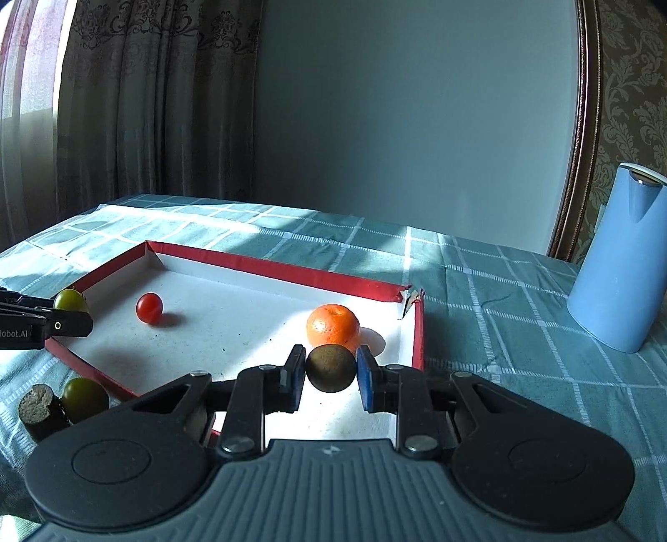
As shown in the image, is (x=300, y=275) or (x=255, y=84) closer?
(x=300, y=275)

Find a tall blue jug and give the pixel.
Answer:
[616,267]

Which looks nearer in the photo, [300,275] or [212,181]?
[300,275]

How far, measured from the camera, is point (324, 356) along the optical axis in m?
0.128

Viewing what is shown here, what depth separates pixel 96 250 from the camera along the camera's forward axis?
1.223ft

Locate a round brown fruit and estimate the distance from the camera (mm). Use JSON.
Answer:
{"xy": [332, 369], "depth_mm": 125}

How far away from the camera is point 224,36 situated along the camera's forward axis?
0.905 metres

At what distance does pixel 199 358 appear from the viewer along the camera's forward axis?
0.746 ft

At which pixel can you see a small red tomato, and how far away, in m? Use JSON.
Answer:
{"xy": [149, 307], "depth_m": 0.245}

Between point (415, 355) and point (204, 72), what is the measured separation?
1.267 meters

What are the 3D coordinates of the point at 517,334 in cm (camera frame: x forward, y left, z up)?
(29.2, -20.3, -6.0)

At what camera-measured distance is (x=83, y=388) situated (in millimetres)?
145

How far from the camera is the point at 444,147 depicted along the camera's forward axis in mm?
923

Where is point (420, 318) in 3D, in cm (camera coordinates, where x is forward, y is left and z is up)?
(25.0, -7.4, -3.3)

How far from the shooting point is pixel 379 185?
1.089 metres

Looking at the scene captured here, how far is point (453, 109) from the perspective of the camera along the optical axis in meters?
0.856

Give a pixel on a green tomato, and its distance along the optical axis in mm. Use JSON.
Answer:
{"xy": [71, 300], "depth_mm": 173}

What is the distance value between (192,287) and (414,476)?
318 mm

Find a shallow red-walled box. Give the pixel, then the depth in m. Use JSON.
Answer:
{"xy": [267, 263], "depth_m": 0.315}

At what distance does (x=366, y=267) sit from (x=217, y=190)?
103.9 cm

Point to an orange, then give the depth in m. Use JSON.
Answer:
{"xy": [333, 327], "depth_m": 0.235}

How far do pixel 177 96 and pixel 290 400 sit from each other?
112.2 cm

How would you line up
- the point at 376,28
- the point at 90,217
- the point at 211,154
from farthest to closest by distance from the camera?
the point at 211,154, the point at 376,28, the point at 90,217
